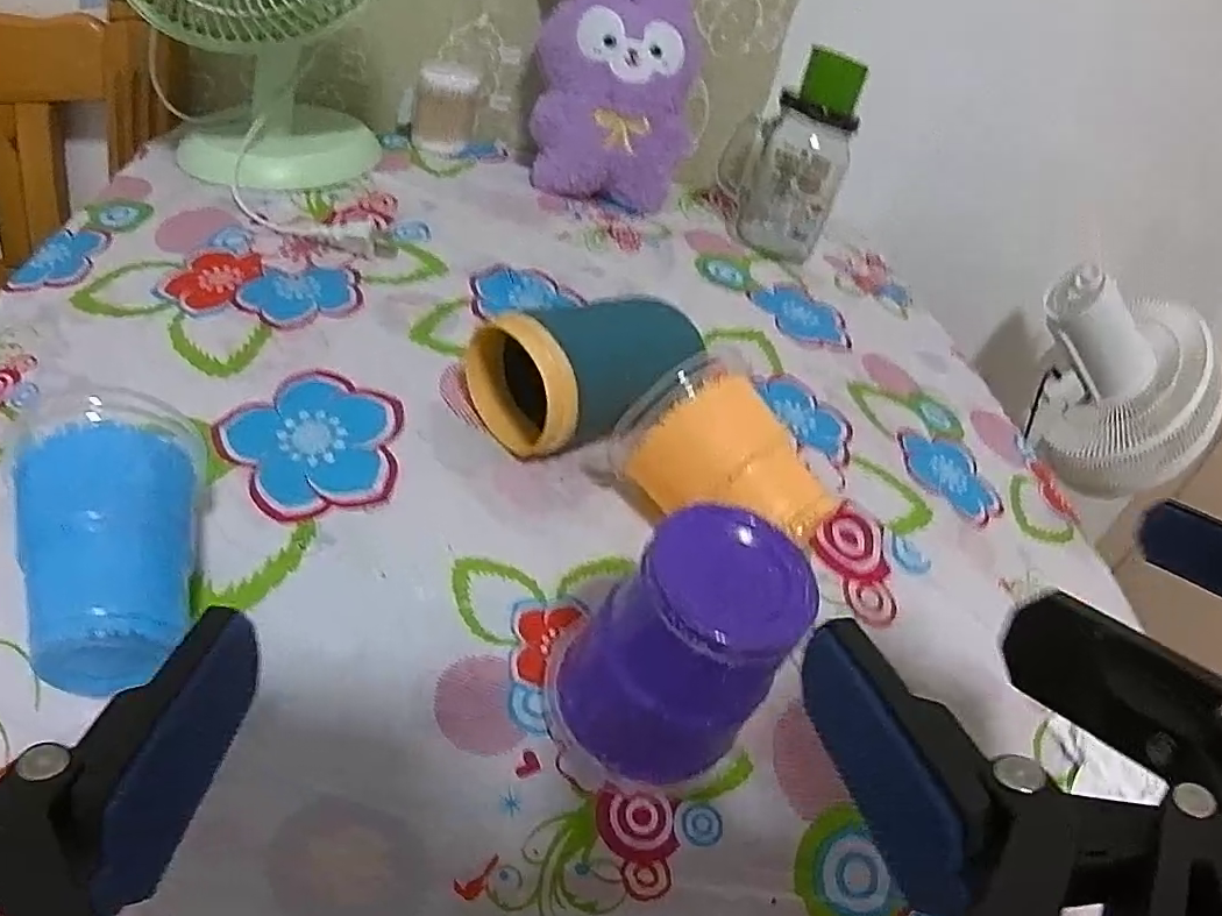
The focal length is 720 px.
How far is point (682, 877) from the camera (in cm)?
19.0
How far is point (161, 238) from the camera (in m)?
0.419
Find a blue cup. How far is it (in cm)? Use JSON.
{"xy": [107, 467], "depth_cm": 19.3}
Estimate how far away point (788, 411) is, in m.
0.407
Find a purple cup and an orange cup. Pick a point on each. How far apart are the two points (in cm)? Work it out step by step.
Purple cup: pixel (656, 682), depth ≈ 18.7 cm
Orange cup: pixel (702, 435), depth ≈ 27.7 cm
Gap across the image ≈ 7.4 cm
Depth gap = 27.7 - 18.7 = 9.0 cm
Distance = √(gap across the image² + depth gap²) = √(7.4² + 9.0²) = 11.7 cm
